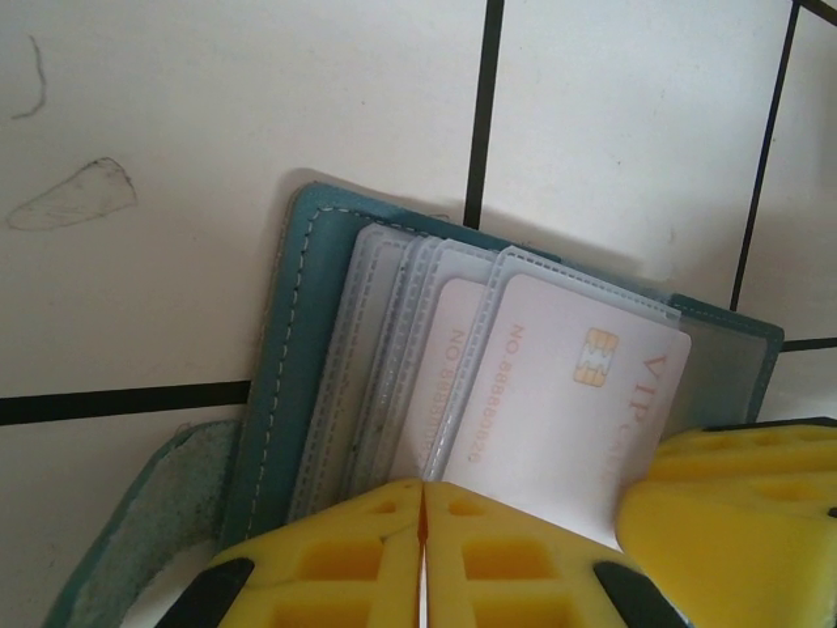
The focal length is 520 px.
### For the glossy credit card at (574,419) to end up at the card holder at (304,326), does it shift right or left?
Left.

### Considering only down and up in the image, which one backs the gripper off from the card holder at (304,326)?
Down.

